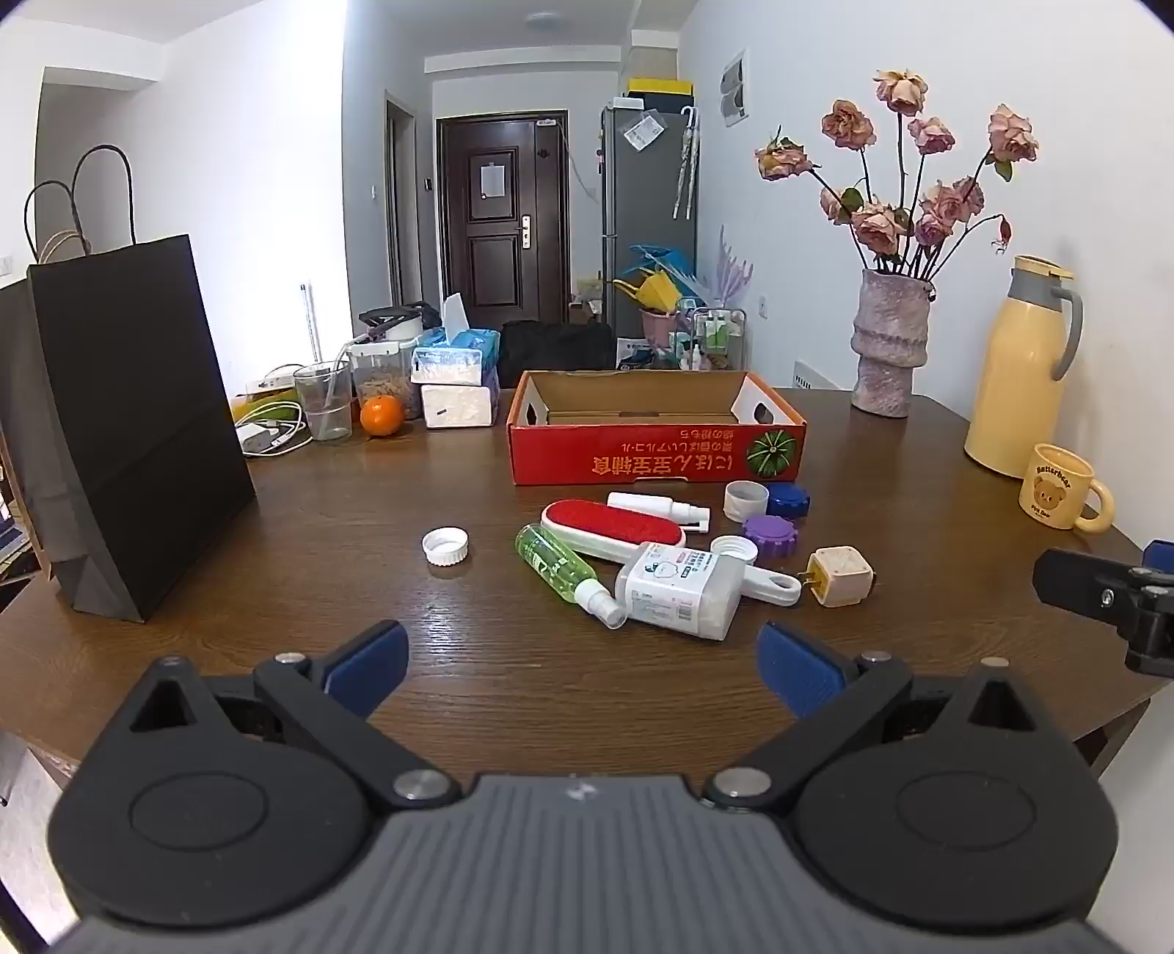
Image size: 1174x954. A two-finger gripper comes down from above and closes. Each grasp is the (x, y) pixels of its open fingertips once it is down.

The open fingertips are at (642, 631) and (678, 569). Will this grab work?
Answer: Yes

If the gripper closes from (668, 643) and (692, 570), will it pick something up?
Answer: Yes

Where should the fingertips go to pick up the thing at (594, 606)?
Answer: [[586, 635], [608, 581]]

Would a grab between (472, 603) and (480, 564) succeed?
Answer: No

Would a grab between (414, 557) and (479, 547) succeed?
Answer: Yes

